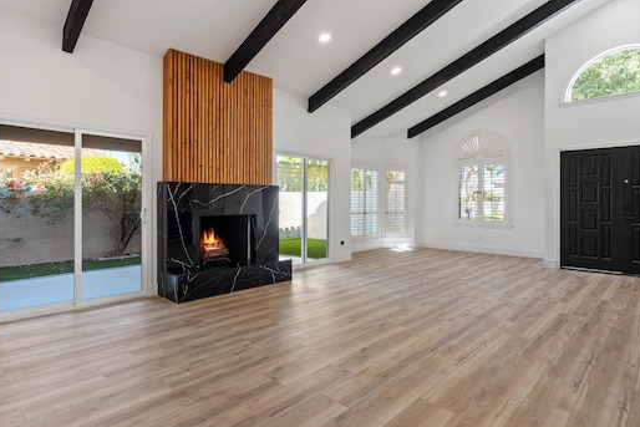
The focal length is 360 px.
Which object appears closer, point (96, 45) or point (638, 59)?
point (96, 45)

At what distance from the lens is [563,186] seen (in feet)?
22.3

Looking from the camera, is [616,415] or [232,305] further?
[232,305]

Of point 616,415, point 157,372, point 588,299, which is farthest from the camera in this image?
point 588,299

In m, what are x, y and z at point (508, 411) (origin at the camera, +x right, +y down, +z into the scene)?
(1.12, 1.18, 2.21)

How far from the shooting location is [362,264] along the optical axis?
716cm

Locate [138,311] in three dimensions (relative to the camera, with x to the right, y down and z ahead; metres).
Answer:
(-2.09, 1.13, 4.09)

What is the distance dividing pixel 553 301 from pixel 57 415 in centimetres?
511

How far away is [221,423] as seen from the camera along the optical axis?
2.04 meters

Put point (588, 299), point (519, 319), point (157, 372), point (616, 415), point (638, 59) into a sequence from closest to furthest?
point (616, 415) → point (157, 372) → point (519, 319) → point (588, 299) → point (638, 59)

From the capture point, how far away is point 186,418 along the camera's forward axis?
2.08m

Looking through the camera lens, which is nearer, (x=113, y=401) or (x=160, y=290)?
(x=113, y=401)

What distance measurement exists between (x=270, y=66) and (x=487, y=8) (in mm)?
3387

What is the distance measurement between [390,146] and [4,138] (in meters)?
8.00

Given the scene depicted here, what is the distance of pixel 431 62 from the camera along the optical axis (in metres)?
6.49

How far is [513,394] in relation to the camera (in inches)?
94.8

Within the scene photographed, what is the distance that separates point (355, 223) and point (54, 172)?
633 cm

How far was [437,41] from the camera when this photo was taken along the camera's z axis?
5895mm

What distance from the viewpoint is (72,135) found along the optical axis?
4198 millimetres

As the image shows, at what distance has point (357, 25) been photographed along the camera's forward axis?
16.4 ft

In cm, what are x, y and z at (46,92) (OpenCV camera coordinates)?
(-308, -136, 390)

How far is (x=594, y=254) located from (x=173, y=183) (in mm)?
7109

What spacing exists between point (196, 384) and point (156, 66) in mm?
4173
